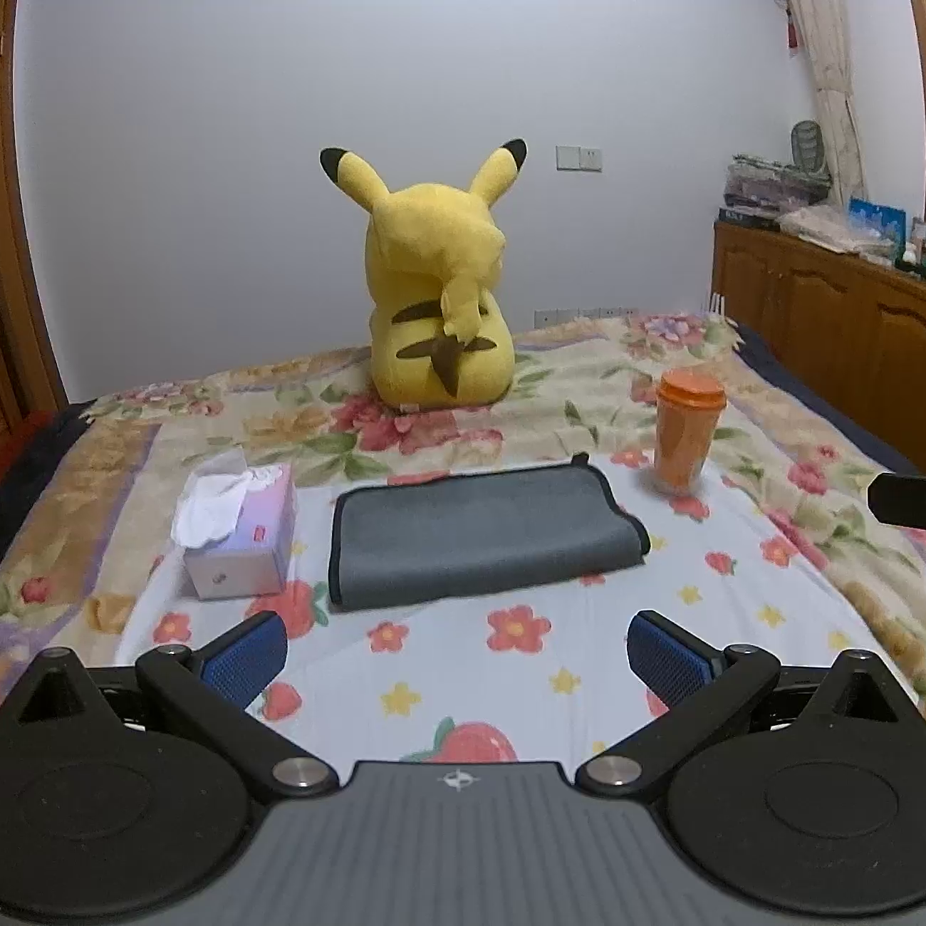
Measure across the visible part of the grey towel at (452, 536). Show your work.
Physical size ≈ 30.6 cm
Edges: (329, 556), (624, 510)
Size in pixels = √((624 − 329)² + (556 − 510)²) = 299 px
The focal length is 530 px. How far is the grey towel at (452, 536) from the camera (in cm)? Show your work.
Distance from the camera = focal length × physical size / size in pixels = 530 × 30.6 / 299 = 54.2 cm
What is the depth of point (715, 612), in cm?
43.4
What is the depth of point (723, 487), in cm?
60.7
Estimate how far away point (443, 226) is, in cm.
68.9
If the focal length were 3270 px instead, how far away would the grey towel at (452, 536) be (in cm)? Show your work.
Distance from the camera = focal length × physical size / size in pixels = 3270 × 30.6 / 299 = 334.7 cm
